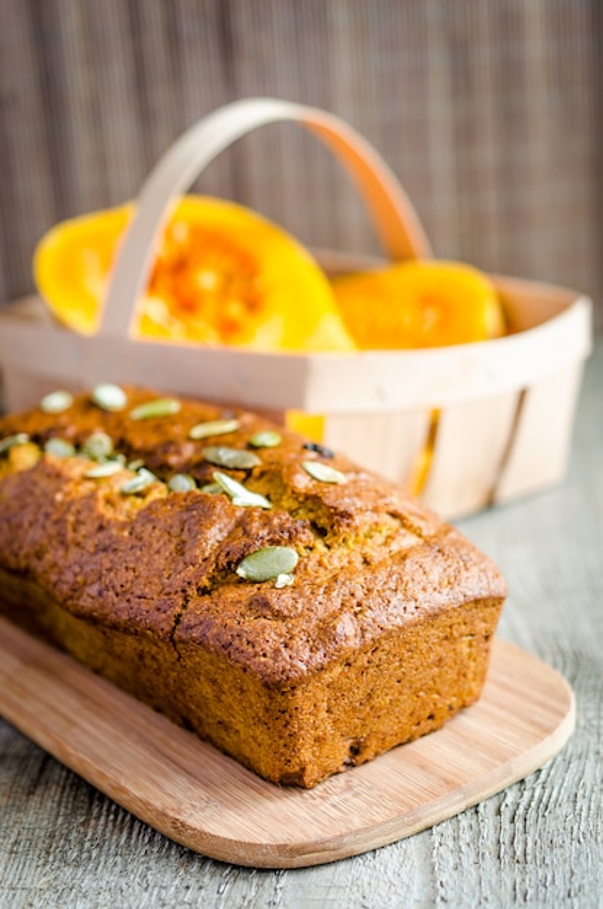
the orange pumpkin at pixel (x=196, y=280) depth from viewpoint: 90.6 cm.
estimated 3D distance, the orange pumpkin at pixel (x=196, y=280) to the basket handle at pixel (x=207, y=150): 7.6 cm.
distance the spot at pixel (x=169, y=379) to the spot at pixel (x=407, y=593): 22.7 cm.
